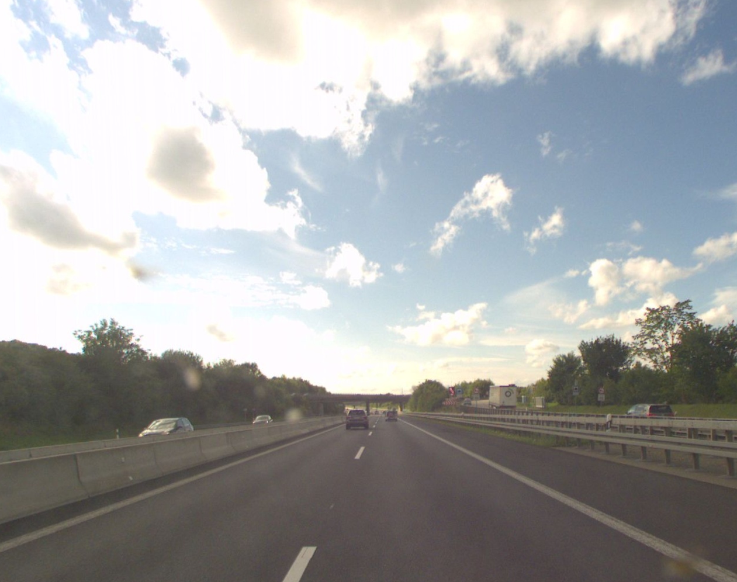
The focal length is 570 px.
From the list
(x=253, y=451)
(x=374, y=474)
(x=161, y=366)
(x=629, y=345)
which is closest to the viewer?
(x=374, y=474)

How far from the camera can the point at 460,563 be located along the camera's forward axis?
204 inches

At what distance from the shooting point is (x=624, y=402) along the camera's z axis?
202 feet

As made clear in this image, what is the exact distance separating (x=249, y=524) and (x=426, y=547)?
9.45 ft

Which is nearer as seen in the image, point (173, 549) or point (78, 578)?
point (78, 578)

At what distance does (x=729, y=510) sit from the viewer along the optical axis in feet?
24.9

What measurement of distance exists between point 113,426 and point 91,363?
6.21 m

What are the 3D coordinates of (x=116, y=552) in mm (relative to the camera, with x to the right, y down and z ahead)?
(-2794, 2844, 5930)

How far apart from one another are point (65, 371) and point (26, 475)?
144 feet

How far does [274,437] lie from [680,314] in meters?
44.2

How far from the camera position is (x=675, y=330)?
179ft

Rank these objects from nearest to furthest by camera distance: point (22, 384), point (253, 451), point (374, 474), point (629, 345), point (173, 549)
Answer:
point (173, 549) → point (374, 474) → point (253, 451) → point (22, 384) → point (629, 345)

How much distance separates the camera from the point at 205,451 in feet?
56.7

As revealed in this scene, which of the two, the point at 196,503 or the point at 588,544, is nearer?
the point at 588,544

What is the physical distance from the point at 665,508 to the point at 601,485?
256cm

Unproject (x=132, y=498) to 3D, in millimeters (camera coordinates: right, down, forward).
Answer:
(-4249, 3692, 9821)

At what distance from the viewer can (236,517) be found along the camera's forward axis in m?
7.77

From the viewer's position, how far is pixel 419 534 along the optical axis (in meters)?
6.44

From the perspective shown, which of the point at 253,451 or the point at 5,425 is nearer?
the point at 253,451

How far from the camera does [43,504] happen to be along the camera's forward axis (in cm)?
861

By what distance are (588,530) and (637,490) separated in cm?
395

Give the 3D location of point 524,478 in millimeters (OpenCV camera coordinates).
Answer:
(3393, 3991, 11658)

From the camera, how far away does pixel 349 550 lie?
583cm
